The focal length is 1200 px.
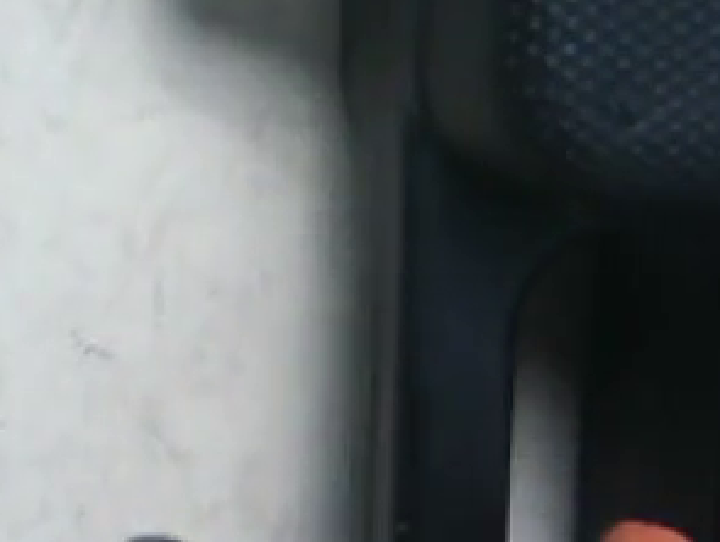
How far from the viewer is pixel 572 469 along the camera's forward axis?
0.16 meters

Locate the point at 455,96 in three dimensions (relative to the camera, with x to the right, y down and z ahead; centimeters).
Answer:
(0.9, -1.7, 11.7)

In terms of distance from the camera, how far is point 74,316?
14.6 centimetres

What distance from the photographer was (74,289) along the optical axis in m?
0.15

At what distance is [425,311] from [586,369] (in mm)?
43

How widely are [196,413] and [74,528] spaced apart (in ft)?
0.07

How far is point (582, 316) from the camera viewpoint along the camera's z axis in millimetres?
157

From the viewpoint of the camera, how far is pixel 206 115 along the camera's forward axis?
0.486 ft

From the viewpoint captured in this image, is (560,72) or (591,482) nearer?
(560,72)

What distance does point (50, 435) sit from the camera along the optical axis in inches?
5.77

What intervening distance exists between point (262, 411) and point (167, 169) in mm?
33

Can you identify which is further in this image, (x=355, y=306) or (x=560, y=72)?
(x=355, y=306)

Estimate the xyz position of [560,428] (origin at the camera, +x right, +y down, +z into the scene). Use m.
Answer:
(0.027, 0.021, 0.159)

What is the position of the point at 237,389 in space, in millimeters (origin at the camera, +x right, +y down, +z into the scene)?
(-15, 15, 153)

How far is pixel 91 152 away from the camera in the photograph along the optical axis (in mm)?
145

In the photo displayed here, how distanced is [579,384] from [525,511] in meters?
0.02

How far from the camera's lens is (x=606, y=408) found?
0.506 ft

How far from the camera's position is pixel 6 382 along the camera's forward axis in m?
0.14

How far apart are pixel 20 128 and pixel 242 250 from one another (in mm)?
30

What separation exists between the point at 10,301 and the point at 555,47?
2.84 inches
